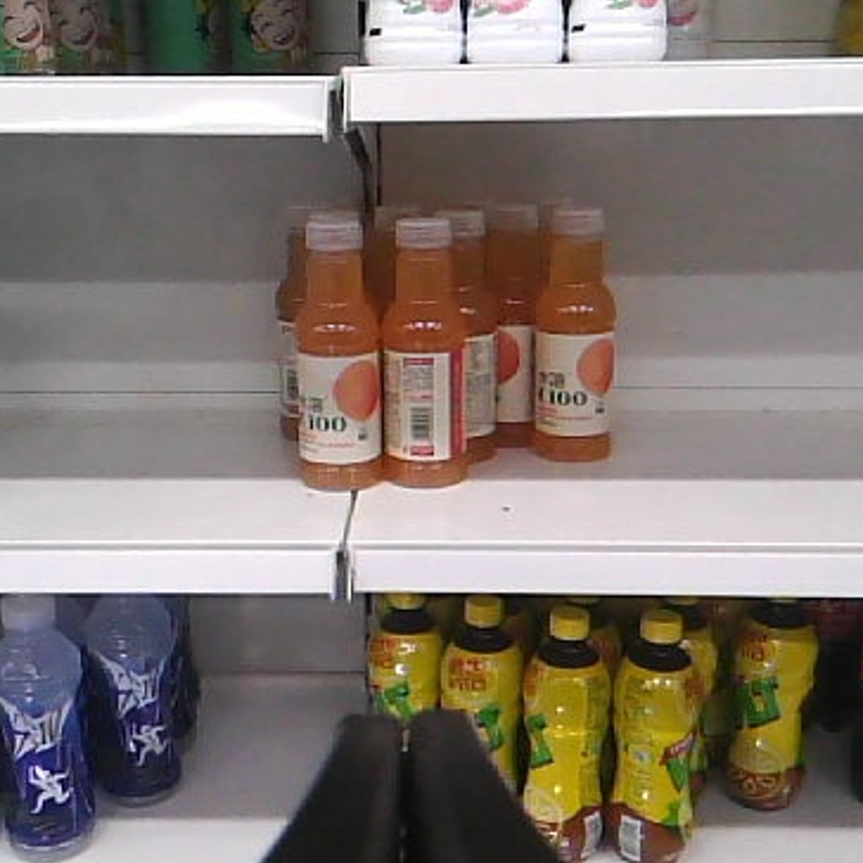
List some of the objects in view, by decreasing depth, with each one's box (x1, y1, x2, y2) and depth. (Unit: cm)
orange juice bottle: [486, 204, 543, 448], 93.5 cm
orange juice bottle: [531, 206, 616, 462], 90.9 cm
orange juice bottle: [441, 209, 498, 462], 89.3 cm
yellow bottle: [522, 605, 612, 863], 88.2 cm
orange juice bottle: [382, 218, 467, 488], 85.2 cm
orange juice bottle: [296, 213, 382, 491], 84.8 cm

